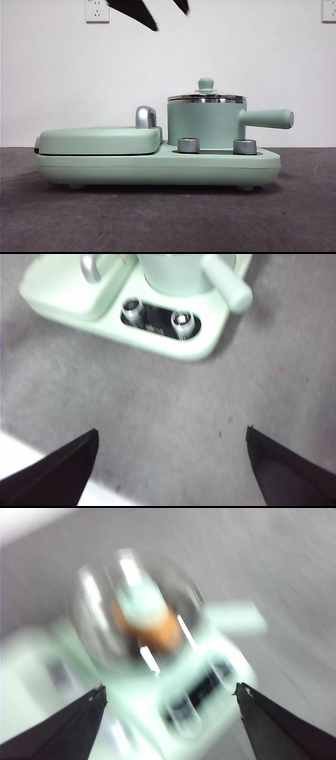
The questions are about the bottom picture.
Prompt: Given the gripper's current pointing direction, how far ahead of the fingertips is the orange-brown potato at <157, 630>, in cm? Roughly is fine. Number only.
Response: 16

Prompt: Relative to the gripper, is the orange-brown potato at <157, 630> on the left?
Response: yes

